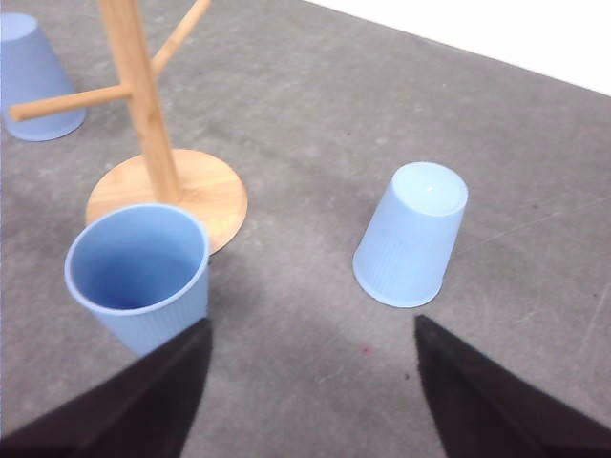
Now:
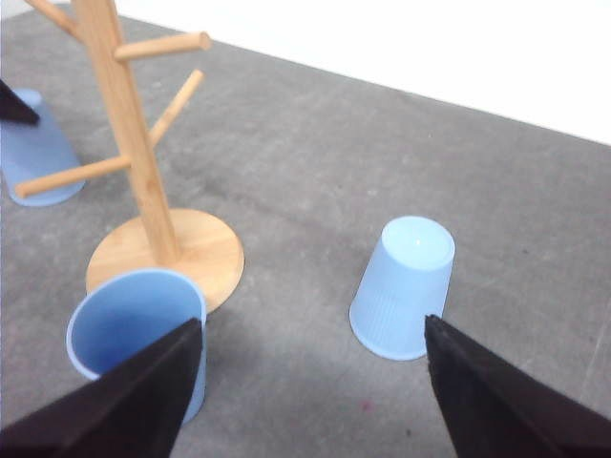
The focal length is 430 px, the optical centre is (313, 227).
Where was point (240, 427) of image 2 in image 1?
[240, 365]
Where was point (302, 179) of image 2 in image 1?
[309, 125]
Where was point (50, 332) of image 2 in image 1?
[50, 266]
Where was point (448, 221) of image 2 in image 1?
[458, 173]
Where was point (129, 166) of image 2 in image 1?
[130, 96]
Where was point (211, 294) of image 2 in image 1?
[214, 235]
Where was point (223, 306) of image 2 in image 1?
[226, 248]
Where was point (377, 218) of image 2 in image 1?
[385, 167]
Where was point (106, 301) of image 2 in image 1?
[106, 233]
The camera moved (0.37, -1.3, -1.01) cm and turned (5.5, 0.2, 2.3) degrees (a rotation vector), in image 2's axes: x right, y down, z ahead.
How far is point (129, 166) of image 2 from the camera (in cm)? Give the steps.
Match in image 1: (130, 96)
Lens distortion: small
Without the rotation = (130, 96) rotated by (-5.5, -0.2, -2.3) degrees = (128, 147)
Disparity in y = 147 - 166 = -19 px
Pixels from centre = 147 - 227 = -80 px
Depth = (focal length · move down - pixels from centre · move ahead) / disparity = (430 · (-1.3) - (-80) · (-1.01)) / (-19) = (-559 - 80.8) / (-19) = -639.8 / (-19) = 33.7 cm
